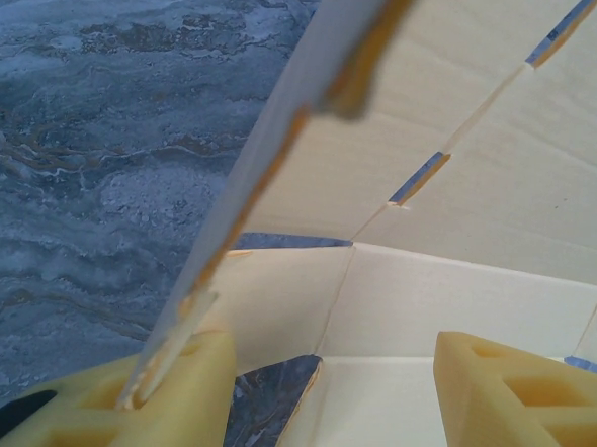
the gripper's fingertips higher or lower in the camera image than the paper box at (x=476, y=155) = lower
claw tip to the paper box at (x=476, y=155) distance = 57mm
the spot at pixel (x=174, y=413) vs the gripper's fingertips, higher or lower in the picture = lower
